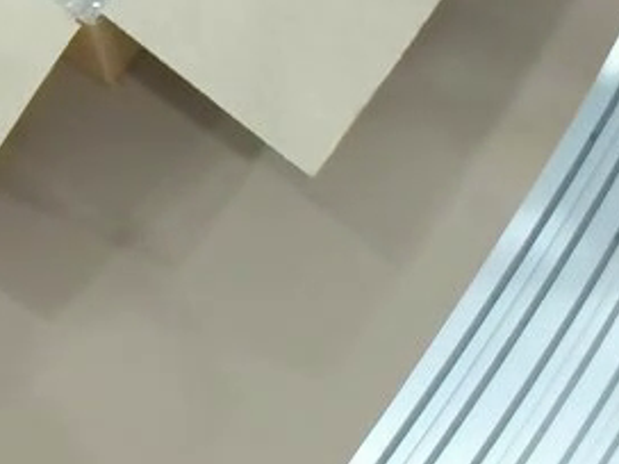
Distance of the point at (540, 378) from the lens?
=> 60.7 centimetres
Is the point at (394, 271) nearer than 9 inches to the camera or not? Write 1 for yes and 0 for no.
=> 0
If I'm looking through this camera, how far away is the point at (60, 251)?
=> 42.6 centimetres
